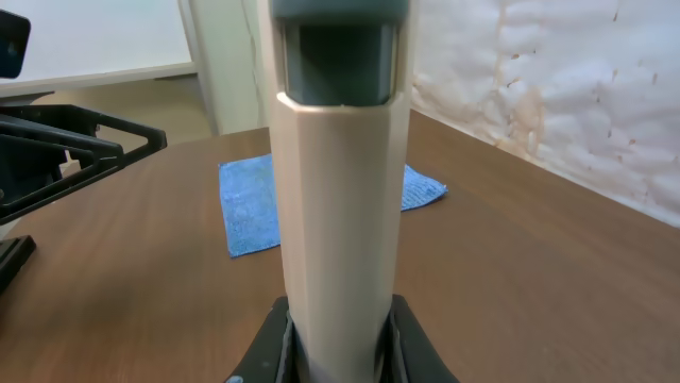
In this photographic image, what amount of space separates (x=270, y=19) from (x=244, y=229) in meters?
0.435

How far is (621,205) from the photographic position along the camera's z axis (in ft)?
1.451

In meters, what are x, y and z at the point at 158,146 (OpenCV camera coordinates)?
(-0.159, -0.042, 0.308)

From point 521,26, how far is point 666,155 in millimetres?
278

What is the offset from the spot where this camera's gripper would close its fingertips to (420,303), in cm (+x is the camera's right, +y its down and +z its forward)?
(7.9, 7.5, 23.4)

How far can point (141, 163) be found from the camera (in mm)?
721

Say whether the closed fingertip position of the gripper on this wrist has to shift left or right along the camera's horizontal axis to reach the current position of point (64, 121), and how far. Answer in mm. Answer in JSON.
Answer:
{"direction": "left", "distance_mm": 218}

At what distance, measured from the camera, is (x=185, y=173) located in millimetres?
655

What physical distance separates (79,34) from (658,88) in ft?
4.850

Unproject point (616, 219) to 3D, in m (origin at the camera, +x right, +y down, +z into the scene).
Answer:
(0.338, 0.032, 0.418)

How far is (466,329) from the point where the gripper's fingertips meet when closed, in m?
0.249

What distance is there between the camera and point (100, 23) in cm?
114.2

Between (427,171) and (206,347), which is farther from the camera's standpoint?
(427,171)

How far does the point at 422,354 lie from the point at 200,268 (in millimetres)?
385

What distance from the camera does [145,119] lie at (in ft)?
4.434

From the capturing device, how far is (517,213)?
1.472 feet

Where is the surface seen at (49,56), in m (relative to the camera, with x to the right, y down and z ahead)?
(-0.943, -0.447, 1.131)

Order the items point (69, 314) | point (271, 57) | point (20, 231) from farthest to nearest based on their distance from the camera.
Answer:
point (20, 231) → point (69, 314) → point (271, 57)

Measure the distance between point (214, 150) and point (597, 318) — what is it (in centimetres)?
70.1

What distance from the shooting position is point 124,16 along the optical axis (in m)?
1.158

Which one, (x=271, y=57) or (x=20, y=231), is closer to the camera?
(x=271, y=57)

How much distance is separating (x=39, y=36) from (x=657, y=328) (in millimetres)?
1580

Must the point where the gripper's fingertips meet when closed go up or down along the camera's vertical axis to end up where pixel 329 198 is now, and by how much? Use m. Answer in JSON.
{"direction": "up", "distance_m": 0.030}

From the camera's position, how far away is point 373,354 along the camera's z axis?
0.230ft

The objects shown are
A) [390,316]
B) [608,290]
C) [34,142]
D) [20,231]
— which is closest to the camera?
[390,316]

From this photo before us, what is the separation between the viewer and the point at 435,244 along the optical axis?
40.9 cm

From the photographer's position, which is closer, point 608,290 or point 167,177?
point 608,290
